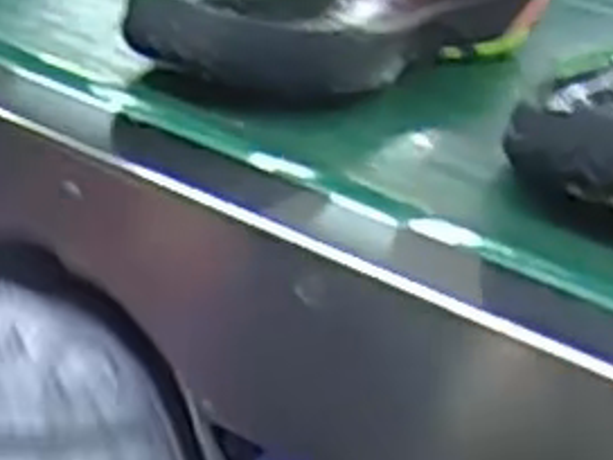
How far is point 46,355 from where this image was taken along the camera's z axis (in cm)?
40.6

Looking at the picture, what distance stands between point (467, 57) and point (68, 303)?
0.29 m

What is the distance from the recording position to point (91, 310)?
1.355ft

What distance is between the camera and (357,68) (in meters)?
0.54

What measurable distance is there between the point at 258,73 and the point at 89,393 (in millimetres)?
154

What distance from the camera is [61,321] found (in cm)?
41.1

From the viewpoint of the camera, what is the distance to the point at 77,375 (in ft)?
1.33

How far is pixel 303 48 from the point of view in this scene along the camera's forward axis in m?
0.51

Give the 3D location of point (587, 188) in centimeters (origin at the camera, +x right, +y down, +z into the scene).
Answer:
(8.8, -1.3, 44.0)

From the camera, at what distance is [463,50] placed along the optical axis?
637 mm

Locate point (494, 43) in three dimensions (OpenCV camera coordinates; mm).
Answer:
(86, -85, 646)

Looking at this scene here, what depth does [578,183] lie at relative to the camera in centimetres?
44.0

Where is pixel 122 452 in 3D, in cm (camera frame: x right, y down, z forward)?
(-5.3, 6.4, 39.8)

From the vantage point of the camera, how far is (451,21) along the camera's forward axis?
629 millimetres
